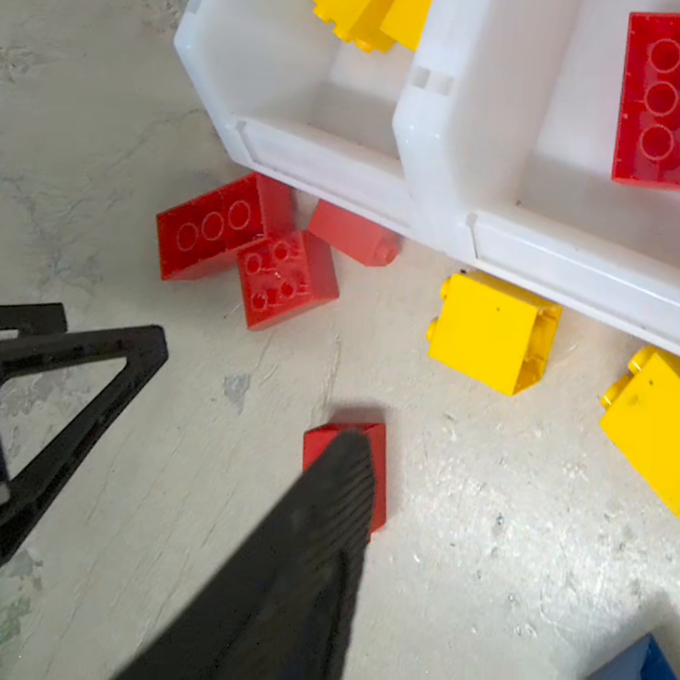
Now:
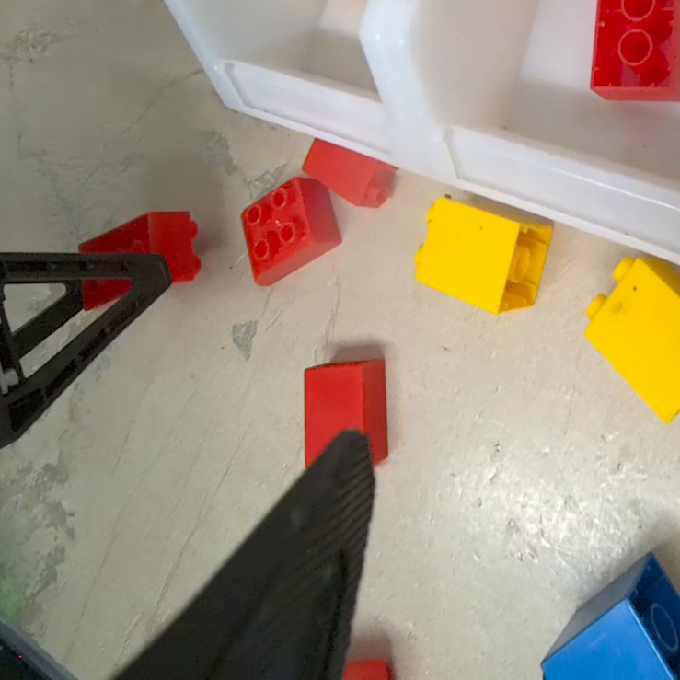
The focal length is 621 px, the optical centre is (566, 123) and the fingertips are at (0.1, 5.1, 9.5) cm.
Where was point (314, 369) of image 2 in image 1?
[312, 431]
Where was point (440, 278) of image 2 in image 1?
[453, 355]
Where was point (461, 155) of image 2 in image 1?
[481, 237]
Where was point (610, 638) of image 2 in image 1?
out of view
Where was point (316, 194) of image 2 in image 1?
[317, 248]
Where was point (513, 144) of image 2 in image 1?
[536, 233]
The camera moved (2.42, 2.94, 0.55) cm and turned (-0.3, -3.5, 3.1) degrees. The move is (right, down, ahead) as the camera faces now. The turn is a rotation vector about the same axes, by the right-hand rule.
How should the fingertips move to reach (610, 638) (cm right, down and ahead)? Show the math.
Match in image 1: out of view, so can't triangulate
Depth: about 19.6 cm
Right of the camera: about 1.4 cm
Down from the camera: about 15.2 cm
Offset = (right, down, depth) - fingertips = (1.4, 15.2, 19.6) - (0.1, 5.1, 9.5) = (1.3, 10.1, 10.1) cm
Between the fingers? no
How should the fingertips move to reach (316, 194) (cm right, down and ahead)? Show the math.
Match in image 1: (317, 248)
Lens distortion: small
With the camera's turn undone = (317, 248) rotated by (0.3, 3.5, -3.1) degrees = (367, 254)
Parallax in y = 254 - 194 = 60 px
Pixels from centre = 254 - 123 = 131 px
Depth = (focal length * move down - pixels from centre * move ahead) / parallax = (621 * 2.94 - 131 * 0.55) / 60 = (1825.74 - 72.05) / 60 = 1753.69 / 60 = 29.2 cm
Right of the camera: about -11.8 cm
Down from the camera: about 3.1 cm
Offset = (right, down, depth) - fingertips = (-11.8, 3.1, 29.2) - (0.1, 5.1, 9.5) = (-11.9, -2.0, 19.7) cm
Between the fingers? no
